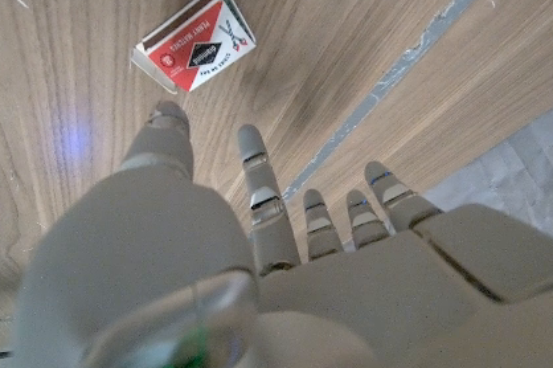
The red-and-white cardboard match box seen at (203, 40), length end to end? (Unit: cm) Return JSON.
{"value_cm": 6.9}

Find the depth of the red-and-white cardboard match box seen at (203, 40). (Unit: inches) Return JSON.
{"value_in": 6.7}

